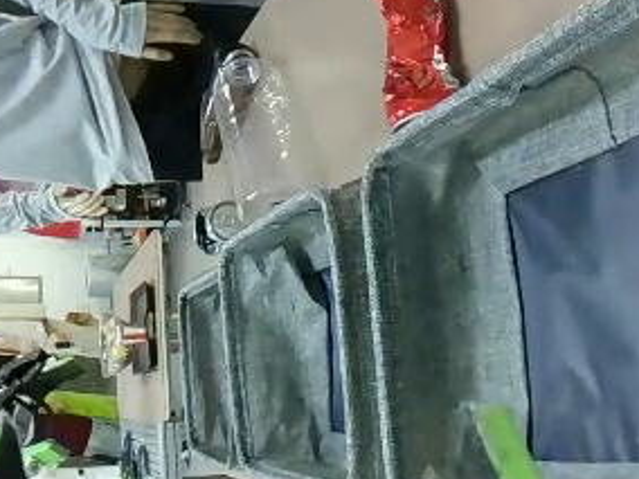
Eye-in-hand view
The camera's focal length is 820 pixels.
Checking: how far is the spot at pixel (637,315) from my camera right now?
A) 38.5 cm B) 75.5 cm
A) 38.5 cm
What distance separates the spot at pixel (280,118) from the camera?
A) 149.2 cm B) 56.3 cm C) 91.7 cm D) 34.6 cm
C) 91.7 cm
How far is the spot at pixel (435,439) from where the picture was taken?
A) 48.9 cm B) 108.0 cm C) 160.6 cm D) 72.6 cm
A) 48.9 cm
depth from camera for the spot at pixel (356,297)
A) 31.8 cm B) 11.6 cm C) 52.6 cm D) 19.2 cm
C) 52.6 cm
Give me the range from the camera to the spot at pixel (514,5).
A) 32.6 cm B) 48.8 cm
B) 48.8 cm
